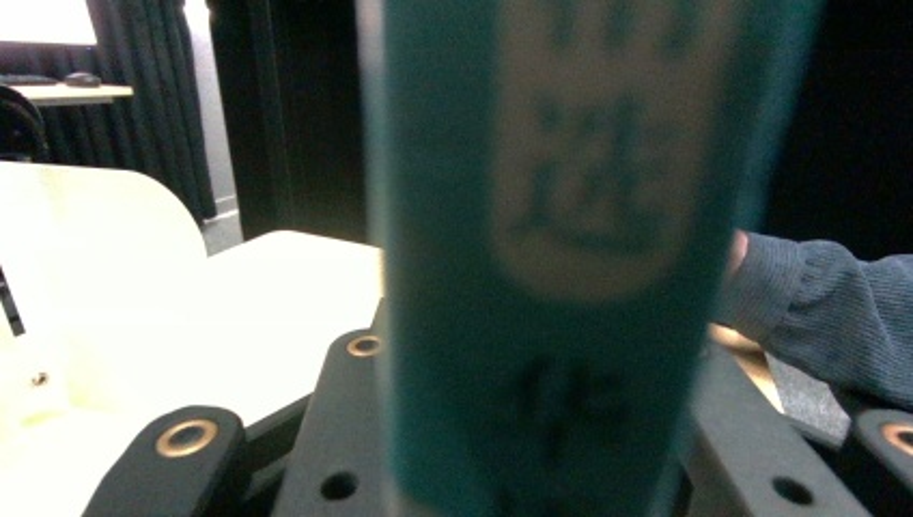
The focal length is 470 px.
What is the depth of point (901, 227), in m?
0.765
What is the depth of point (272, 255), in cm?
58.1
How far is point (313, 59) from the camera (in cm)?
131.0
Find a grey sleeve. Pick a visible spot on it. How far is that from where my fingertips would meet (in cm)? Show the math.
Where the fingertips would meet: at (496, 290), depth ≈ 11.4 cm
Grey sleeve: at (827, 313), depth ≈ 34.2 cm
Ahead = object depth - fingertip depth = 34.2 - 11.4 = 22.8 cm
Right of the fingertips ≈ 26.4 cm
Down from the fingertips ≈ 3.3 cm
Distance = √(ahead² + right² + down²) = √(22.8² + 26.4² + 3.3²) = 35.0 cm
